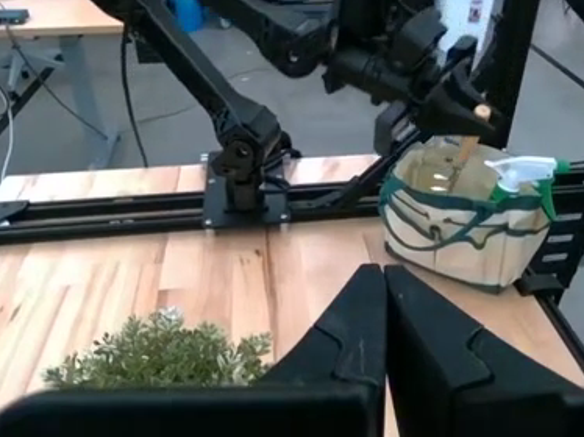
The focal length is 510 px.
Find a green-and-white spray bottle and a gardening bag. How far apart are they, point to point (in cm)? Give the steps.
Green-and-white spray bottle: pixel (520, 175), depth ≈ 60.1 cm
Gardening bag: pixel (469, 223), depth ≈ 57.8 cm
Gap across the image ≈ 8.8 cm
Depth gap = 60.1 − 57.8 = 2.3 cm
Distance = √(gap across the image² + depth gap²) = √(8.8² + 2.3²) = 9.1 cm
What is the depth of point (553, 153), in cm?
272.3
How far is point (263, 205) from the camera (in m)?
0.757
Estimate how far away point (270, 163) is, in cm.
85.7
